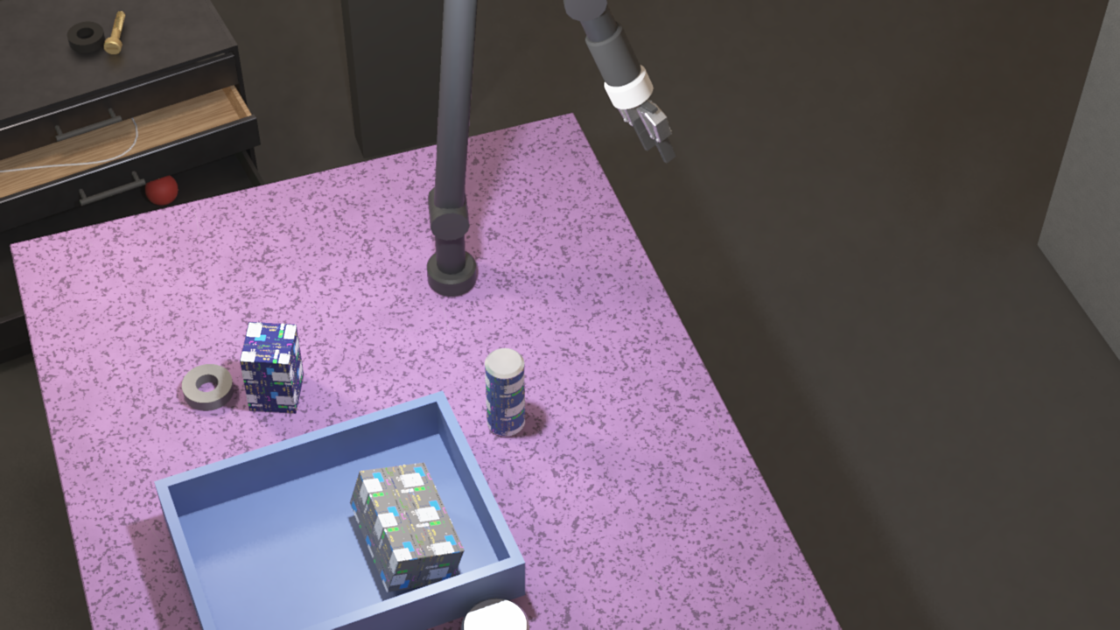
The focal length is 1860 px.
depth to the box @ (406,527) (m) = 2.36
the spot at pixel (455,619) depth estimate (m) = 2.37
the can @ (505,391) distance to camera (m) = 2.48
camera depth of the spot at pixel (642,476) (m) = 2.52
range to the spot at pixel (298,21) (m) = 4.09
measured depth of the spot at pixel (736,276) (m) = 3.60
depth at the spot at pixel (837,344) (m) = 3.49
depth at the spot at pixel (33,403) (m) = 3.38
